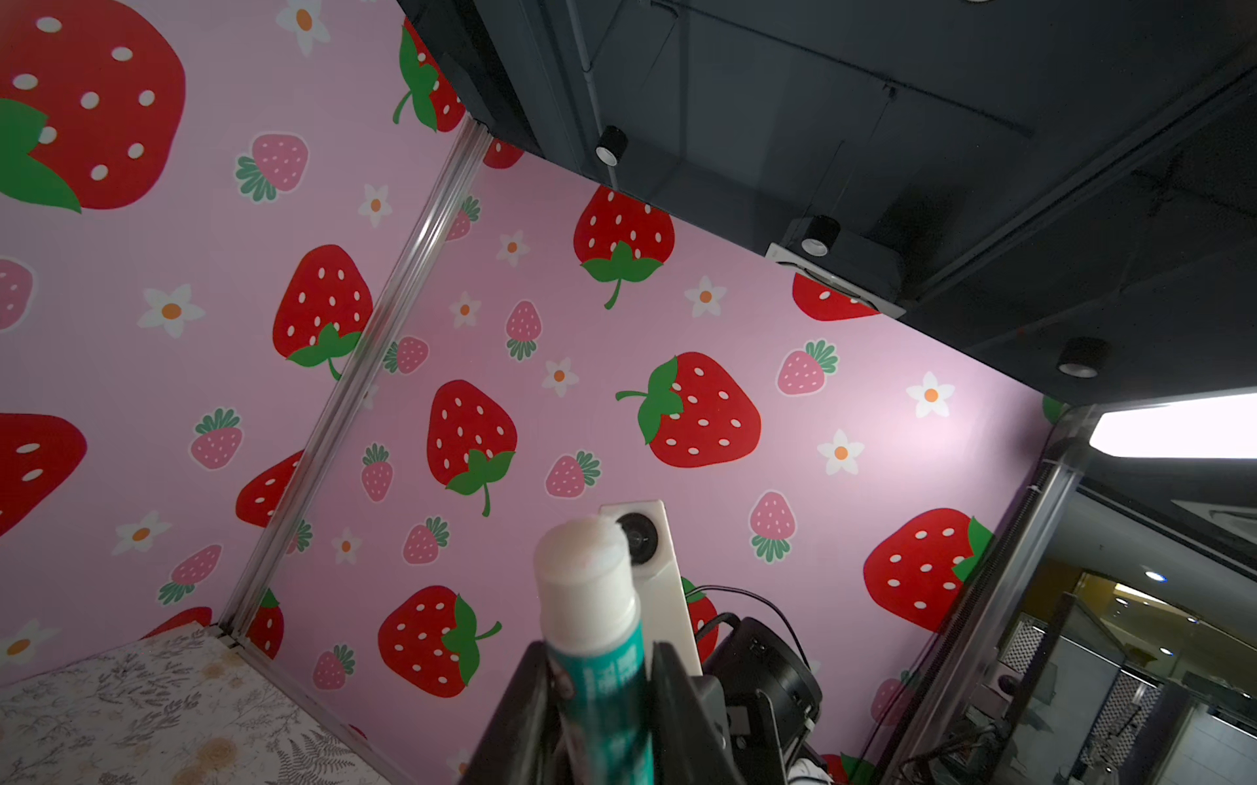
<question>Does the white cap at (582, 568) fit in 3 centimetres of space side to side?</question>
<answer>Yes</answer>
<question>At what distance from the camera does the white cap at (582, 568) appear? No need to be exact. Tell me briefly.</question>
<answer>The white cap at (582, 568) sits 7 centimetres from the camera.</answer>
